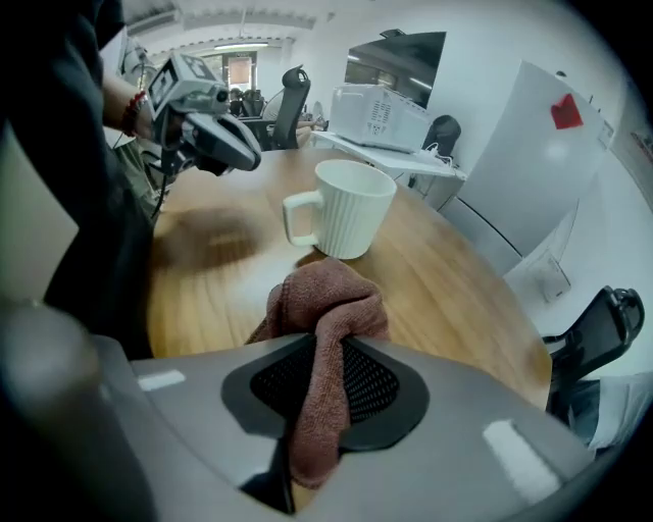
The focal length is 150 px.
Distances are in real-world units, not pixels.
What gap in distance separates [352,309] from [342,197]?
0.096 meters

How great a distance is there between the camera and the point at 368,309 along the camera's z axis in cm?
10.2

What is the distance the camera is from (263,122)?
2.451 feet

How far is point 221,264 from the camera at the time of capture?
0.165 metres

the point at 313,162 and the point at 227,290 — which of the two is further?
the point at 313,162

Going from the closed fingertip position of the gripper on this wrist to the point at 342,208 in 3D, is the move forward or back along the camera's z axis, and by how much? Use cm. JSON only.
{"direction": "forward", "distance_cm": 3.5}

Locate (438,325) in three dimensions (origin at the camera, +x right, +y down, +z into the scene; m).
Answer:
(0.136, 0.085, 0.158)

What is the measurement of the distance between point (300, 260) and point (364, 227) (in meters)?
0.087

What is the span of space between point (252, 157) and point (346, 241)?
0.474 feet

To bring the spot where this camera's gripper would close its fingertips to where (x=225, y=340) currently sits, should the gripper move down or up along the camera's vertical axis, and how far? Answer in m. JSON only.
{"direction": "down", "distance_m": 0.023}

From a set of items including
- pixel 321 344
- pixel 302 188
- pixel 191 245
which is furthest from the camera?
pixel 302 188

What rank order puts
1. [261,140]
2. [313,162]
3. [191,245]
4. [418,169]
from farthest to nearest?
[261,140] > [418,169] > [313,162] > [191,245]

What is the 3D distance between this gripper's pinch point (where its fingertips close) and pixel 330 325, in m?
0.017

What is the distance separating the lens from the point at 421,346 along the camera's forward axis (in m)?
0.141

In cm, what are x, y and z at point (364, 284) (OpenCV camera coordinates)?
(2.6, 1.9, 10.7)

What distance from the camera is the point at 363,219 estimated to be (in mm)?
149

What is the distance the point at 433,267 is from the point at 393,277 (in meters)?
0.085

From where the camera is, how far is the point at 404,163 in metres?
0.531

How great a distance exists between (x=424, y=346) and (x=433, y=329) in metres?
0.025

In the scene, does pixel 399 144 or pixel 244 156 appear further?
pixel 399 144

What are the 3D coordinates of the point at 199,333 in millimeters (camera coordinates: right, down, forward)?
(-125, 74, 114)

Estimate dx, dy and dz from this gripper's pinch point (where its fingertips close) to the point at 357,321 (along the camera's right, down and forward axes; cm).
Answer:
(2.7, -1.0, -0.9)

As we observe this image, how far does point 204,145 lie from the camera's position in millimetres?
117

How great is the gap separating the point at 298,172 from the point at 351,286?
0.355 metres

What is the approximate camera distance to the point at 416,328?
0.503 feet

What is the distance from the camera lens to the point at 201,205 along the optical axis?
0.752ft

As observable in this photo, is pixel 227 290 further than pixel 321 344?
Yes
